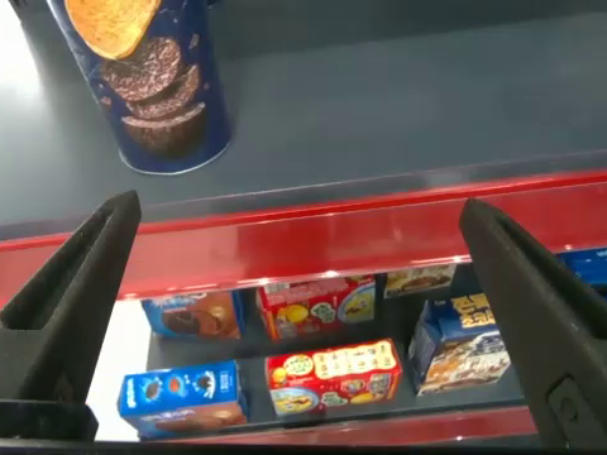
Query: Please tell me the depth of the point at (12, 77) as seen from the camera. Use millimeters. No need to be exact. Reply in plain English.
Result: 294mm, roughly.
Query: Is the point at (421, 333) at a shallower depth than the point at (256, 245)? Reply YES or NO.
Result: NO
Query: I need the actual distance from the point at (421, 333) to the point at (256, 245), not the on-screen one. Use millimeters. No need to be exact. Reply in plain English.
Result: Approximately 317mm.
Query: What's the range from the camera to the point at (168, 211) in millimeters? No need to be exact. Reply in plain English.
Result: I'd estimate 198mm.
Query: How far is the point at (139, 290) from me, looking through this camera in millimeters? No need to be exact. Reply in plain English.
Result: Close to 206mm.
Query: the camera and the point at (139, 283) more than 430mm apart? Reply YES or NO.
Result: NO
